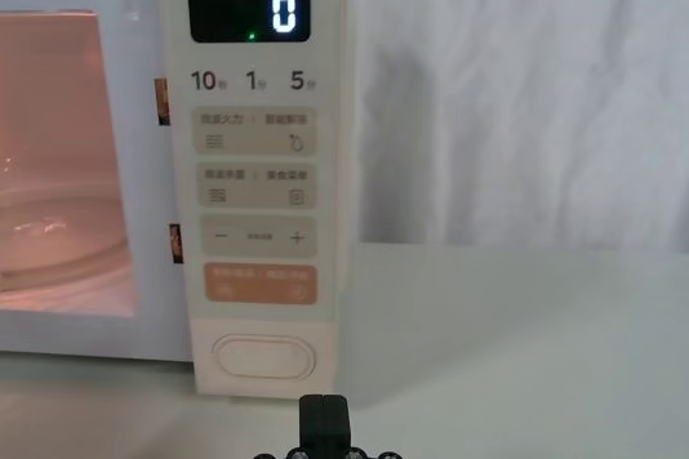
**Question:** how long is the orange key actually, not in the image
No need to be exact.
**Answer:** It comes to about 6 centimetres.

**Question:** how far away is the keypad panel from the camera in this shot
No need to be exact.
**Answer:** Roughly 28 centimetres from the viewpoint.

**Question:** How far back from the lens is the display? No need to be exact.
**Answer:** I'd say 22 centimetres.

